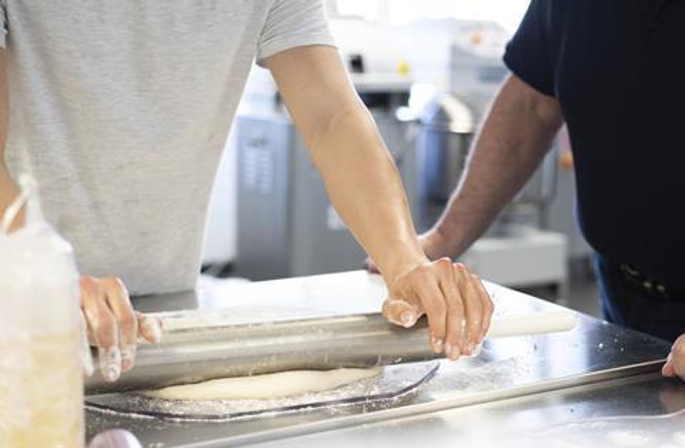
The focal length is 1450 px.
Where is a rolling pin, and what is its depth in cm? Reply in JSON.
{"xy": [296, 348], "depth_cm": 147.0}
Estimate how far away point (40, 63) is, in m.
1.661
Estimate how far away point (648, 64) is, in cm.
193.0
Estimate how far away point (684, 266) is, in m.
1.899
